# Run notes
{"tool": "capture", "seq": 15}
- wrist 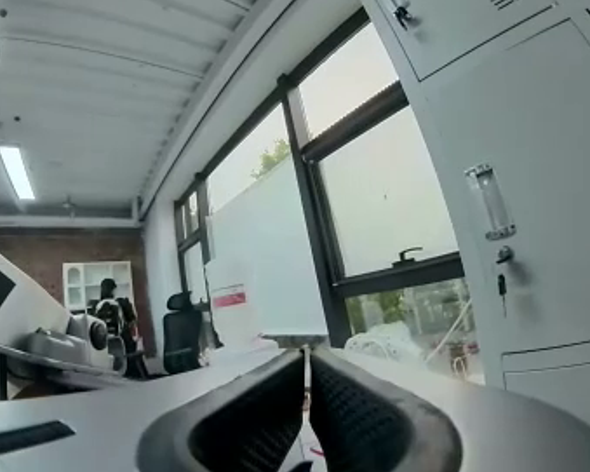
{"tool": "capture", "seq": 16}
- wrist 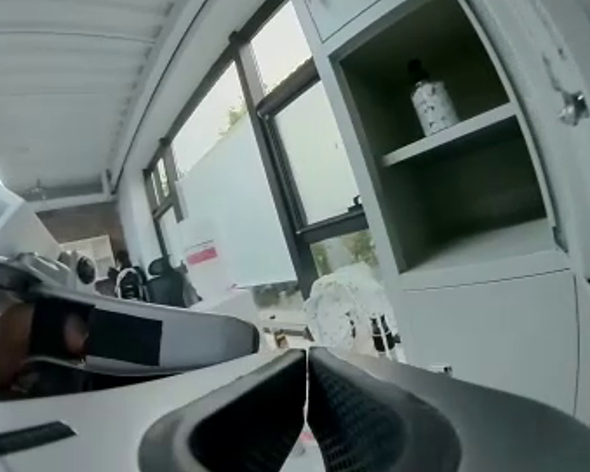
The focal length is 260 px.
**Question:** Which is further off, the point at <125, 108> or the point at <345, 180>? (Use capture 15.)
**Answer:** Between the point at <125, 108> and the point at <345, 180>, the more distant from the lens is the point at <125, 108>.

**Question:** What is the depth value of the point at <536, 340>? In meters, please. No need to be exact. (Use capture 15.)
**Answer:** From where the picture was taken, the point at <536, 340> is about 0.3 m away.

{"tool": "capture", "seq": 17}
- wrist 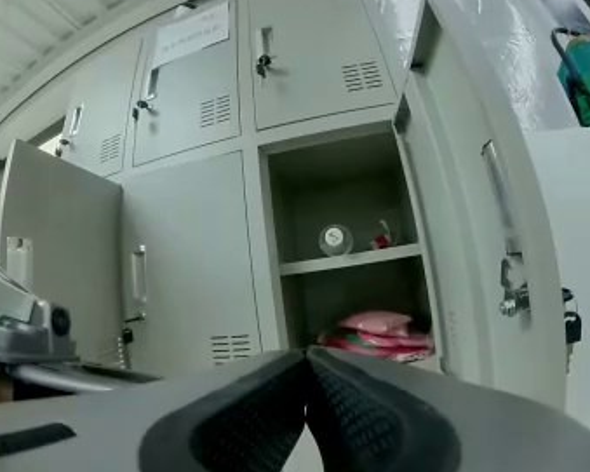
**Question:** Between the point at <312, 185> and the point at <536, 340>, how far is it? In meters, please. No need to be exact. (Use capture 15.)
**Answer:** Between the point at <536, 340> and the point at <312, 185>, the distance is 1.4 m.

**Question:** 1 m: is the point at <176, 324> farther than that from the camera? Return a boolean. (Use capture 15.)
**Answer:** true

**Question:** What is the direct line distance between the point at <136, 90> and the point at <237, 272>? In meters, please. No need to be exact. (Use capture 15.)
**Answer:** Taking depth into account, the point at <136, 90> and the point at <237, 272> are 1.8 m apart.

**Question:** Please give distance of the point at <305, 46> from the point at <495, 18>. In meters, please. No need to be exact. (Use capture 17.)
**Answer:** The actual distance between the point at <305, 46> and the point at <495, 18> is close to 0.5 m.

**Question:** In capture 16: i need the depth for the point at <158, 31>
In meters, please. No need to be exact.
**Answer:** The depth of the point at <158, 31> is 1.6 m.

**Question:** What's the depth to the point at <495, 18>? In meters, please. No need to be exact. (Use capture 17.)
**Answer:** The distance from the camera to the point at <495, 18> comes out to 0.4 m.

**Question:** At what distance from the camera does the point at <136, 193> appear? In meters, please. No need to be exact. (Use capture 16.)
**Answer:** Seen from the camera, the point at <136, 193> lies at a depth of 3.4 m.

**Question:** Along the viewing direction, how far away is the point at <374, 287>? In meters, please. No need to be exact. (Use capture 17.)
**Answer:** Looking through the camera, the point at <374, 287> is about 0.7 m away.

